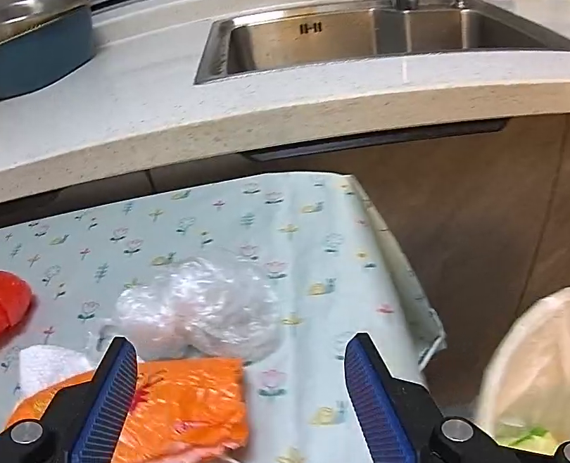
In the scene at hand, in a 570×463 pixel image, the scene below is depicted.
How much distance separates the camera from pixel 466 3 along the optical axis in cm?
77.0

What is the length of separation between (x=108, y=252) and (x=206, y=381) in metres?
0.21

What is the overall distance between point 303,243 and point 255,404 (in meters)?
0.14

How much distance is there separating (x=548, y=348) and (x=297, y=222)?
24.3cm

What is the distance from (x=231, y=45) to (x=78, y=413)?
2.459 ft

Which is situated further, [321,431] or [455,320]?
[455,320]

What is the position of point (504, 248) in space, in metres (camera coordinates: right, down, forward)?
(0.314, 0.022, 0.569)

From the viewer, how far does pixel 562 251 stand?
586mm

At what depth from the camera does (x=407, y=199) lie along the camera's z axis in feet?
1.65

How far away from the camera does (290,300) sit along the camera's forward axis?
0.983ft

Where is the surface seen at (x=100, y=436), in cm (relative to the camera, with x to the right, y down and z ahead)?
(-3.8, 4.4, 7.9)

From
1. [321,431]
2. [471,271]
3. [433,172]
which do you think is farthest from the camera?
[471,271]

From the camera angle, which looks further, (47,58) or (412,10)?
(412,10)

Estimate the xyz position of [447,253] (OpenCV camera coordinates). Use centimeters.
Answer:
(22.1, 2.9, 56.5)

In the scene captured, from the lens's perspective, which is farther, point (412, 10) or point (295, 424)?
point (412, 10)

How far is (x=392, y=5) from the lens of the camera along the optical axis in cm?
79.9

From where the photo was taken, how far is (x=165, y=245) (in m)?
0.37

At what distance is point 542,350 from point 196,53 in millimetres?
602

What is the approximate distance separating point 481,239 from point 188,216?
1.282 ft

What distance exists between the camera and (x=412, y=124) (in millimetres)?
423

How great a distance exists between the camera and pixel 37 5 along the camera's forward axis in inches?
27.81

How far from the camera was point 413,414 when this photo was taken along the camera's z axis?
0.276ft

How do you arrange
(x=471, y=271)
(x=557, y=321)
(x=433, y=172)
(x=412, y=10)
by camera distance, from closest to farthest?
(x=557, y=321), (x=433, y=172), (x=471, y=271), (x=412, y=10)
